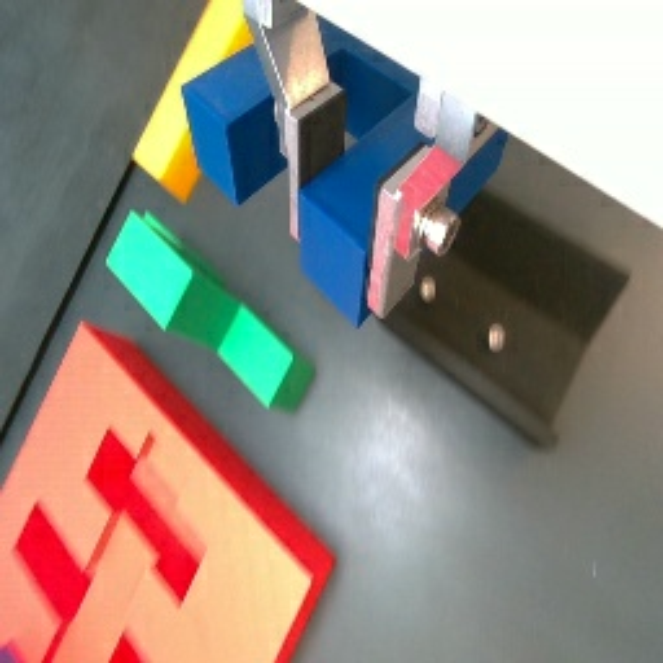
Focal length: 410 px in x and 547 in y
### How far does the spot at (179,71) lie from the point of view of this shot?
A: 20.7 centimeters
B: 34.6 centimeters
B

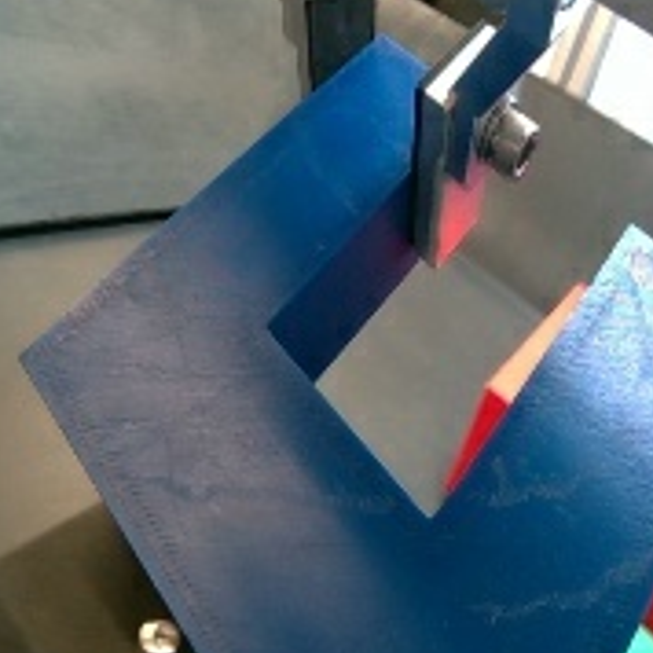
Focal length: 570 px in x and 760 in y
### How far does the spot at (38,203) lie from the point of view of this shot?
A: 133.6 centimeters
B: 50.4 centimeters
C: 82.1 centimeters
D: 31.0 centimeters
D

